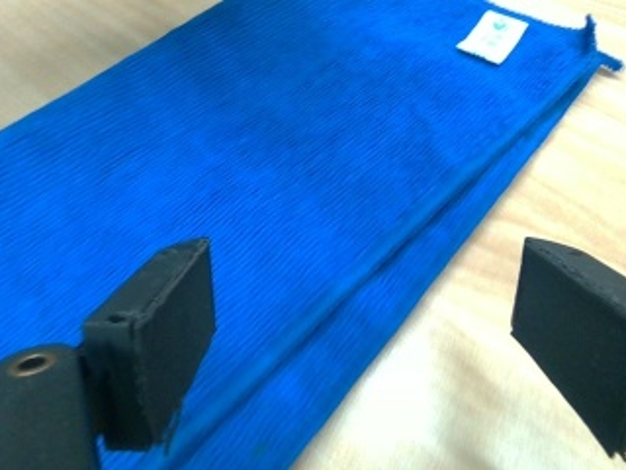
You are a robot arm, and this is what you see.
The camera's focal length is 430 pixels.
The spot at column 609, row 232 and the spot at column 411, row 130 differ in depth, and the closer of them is the spot at column 609, row 232.
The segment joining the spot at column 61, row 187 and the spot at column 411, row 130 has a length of 5.2 inches.
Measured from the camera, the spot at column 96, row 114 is 7.0 inches away.
